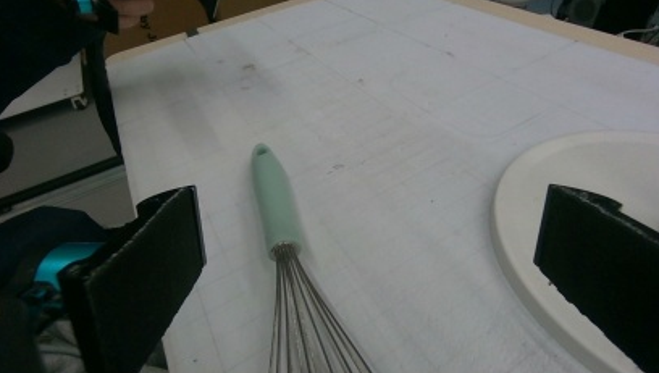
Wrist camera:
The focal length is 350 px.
Query: Judging from the image, how far is the spot at pixel (435, 228) from the handle at (273, 202)? Roughly is fine.
Result: approximately 111 mm
Query: Judging from the image, how far is the spot at pixel (335, 86) from the spot at pixel (364, 209)? Roughly is fine.
Result: approximately 189 mm
Query: Judging from the image, how far is the spot at pixel (173, 155) from the spot at pixel (548, 347)? Roughly is fine.
Result: approximately 323 mm
Query: Judging from the image, how far is the spot at pixel (246, 21) from the spot at pixel (359, 165)? Roughly is fine.
Result: approximately 419 mm
Query: Would you say the handle at (273, 202) sits under 540 mm away from the camera? Return a boolean.
Result: true
Query: Between the spot at pixel (173, 155) and the spot at pixel (364, 209), which is further from where the shot was taken?
Result: the spot at pixel (173, 155)
